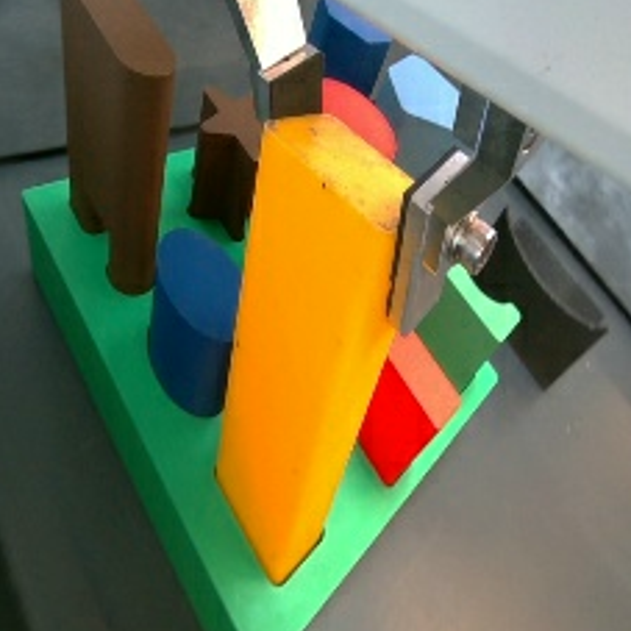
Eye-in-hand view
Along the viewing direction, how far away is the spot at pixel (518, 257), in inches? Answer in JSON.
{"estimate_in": 16.0}

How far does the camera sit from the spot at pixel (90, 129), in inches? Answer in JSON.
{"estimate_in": 8.2}

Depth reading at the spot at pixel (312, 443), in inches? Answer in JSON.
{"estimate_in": 6.0}

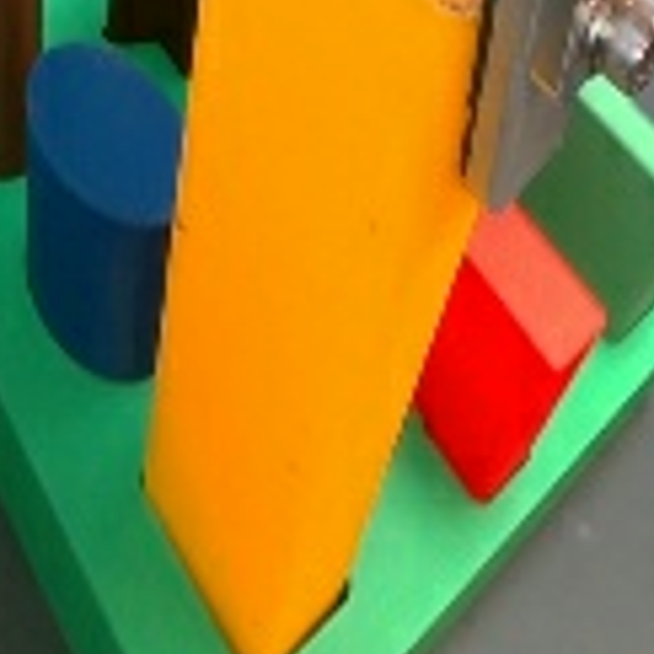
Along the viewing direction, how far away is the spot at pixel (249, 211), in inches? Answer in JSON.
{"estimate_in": 5.9}

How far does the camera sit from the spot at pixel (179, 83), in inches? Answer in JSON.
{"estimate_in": 10.9}

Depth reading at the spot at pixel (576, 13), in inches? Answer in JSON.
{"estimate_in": 4.1}

